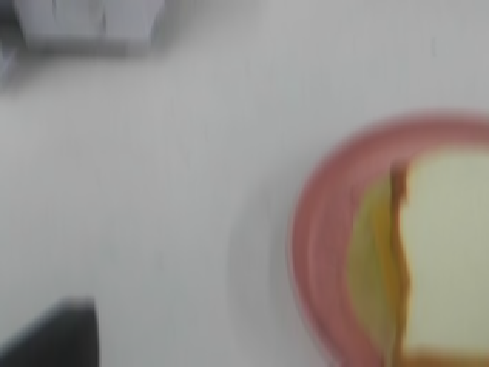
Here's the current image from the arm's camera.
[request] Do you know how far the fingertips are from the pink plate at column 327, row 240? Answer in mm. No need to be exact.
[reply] 298 mm
